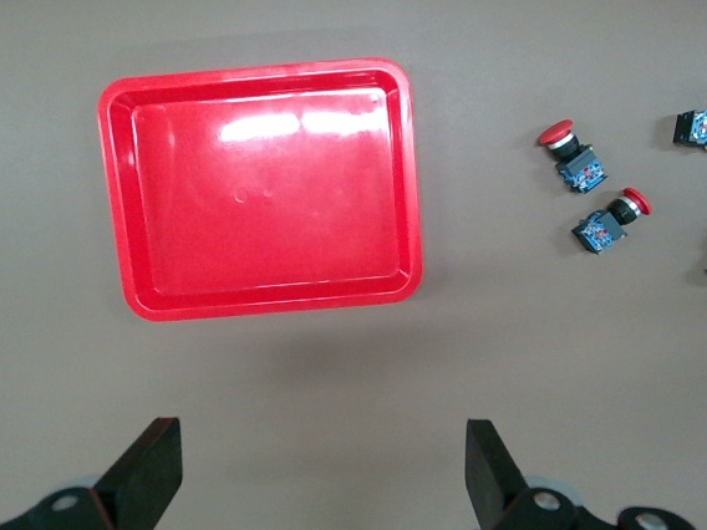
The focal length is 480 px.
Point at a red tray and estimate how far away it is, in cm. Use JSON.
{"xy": [264, 182], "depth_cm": 54.5}
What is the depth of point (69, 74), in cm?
52.7
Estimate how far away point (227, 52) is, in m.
0.527
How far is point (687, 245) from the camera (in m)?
0.564
